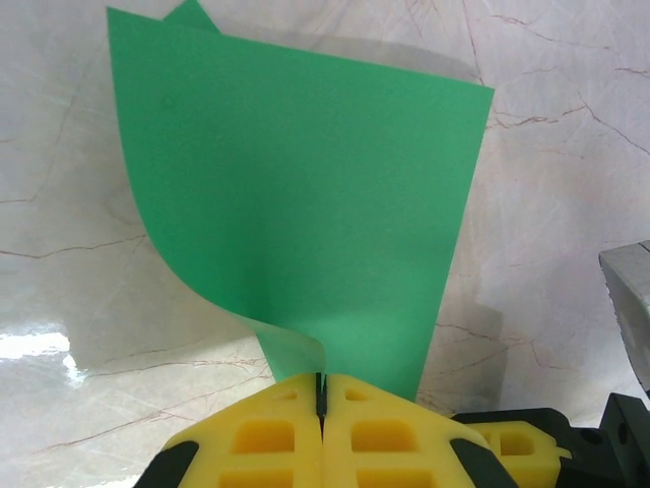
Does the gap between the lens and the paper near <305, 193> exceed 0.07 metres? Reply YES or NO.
YES
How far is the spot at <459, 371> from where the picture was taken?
14.5 centimetres
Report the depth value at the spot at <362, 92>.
9.6 centimetres
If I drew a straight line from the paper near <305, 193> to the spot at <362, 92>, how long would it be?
2.8 centimetres
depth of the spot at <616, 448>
12.2 centimetres
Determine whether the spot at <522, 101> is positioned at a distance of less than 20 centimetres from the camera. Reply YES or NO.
YES
